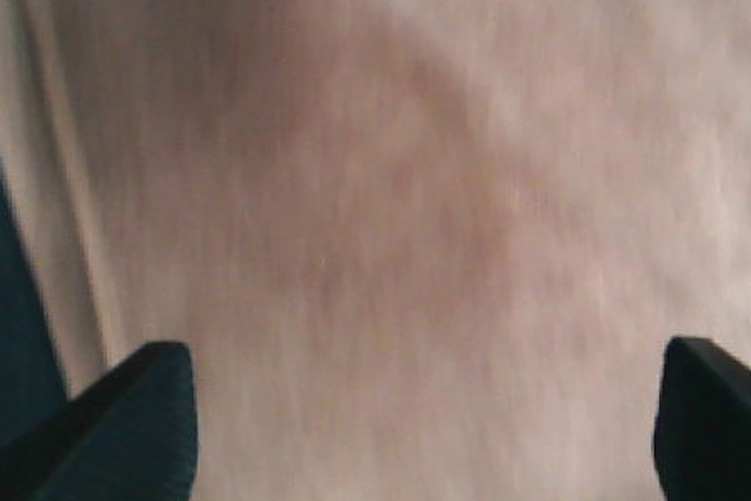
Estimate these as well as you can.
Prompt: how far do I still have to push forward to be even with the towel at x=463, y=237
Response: That'd be 86 millimetres.

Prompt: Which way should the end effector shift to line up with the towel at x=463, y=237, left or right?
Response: For the towel at x=463, y=237, it's right.

